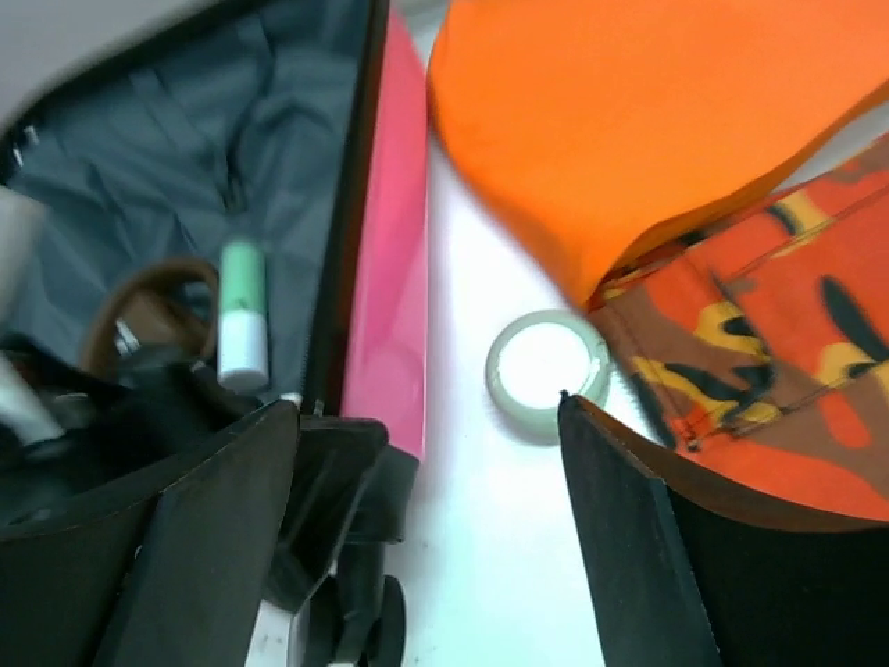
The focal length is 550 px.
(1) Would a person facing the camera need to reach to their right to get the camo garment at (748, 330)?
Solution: no
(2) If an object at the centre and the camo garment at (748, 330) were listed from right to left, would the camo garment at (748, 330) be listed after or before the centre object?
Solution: before
